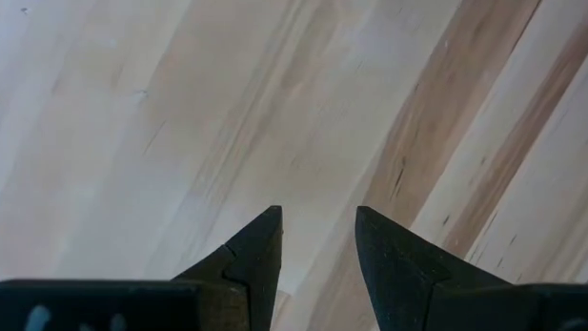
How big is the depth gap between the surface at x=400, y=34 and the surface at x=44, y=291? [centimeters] 14.7 cm
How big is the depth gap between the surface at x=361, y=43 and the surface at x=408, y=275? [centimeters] 11.2 cm
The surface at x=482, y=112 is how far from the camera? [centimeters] 19.1 cm
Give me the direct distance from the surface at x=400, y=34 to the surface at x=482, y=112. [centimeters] 7.1 cm
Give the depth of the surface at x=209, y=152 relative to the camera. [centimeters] 18.0 cm
